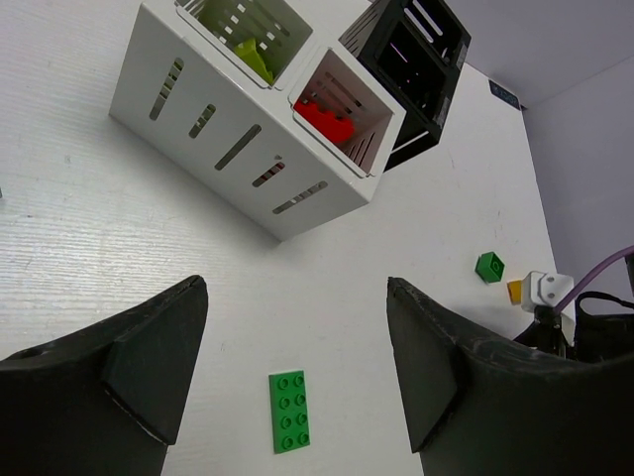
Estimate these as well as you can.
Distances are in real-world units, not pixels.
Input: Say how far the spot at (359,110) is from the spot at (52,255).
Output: Around 0.263 m
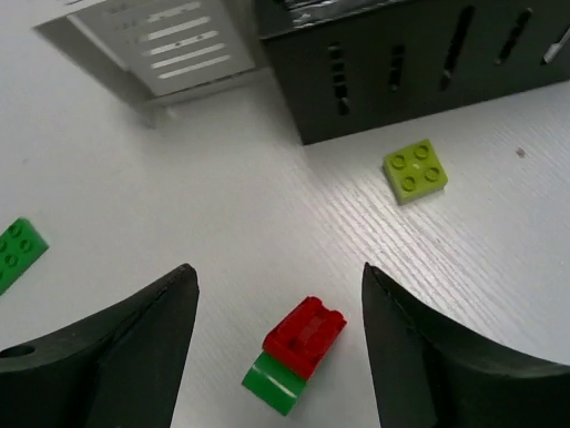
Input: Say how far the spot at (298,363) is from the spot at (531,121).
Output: Around 0.251 m
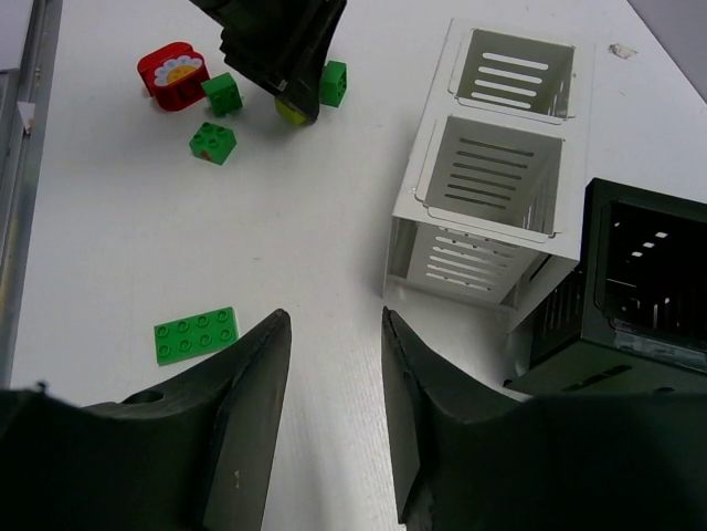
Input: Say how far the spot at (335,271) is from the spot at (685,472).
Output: Around 0.350 m
